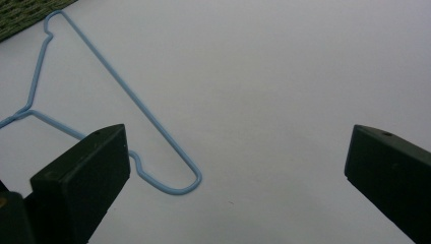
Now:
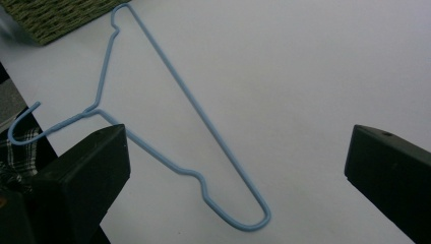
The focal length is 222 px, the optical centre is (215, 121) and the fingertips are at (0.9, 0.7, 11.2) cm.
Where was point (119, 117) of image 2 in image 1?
[55, 116]
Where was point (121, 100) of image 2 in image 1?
[56, 99]
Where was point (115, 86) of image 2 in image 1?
[49, 88]
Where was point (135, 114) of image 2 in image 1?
[72, 112]
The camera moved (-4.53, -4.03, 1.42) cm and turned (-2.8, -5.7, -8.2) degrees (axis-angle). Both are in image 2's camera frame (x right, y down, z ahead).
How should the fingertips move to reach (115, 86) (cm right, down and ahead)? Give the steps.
In image 1: (49, 88)
Lens distortion: small
Without the rotation = (49, 88) rotated by (2.8, 5.7, 8.2) degrees = (86, 59)
Disparity in x = 86 - 115 = -29 px
Pixels from centre = 86 - 215 = -129 px
Depth = (focal length · move right - pixels from centre · move ahead) / disparity = (222 · (-4.53) - (-129) · 1.42) / (-29) = (-1005.66 - (-183.18)) / (-29) = -822.48 / (-29) = 28.4 cm
Right of the camera = (x - centre x) · depth / focal length = (115 - 215) · 28.4 / 222 = -12.8 cm
Down from the camera = (y - centre y) · depth / focal length = (86 - 121) · 28.4 / 222 = -4.5 cm
Offset = (right, down, depth) - fingertips = (-12.8, -4.5, 28.4) - (0.9, 0.7, 11.2) = (-13.7, -5.2, 17.2) cm
Between the fingers? no
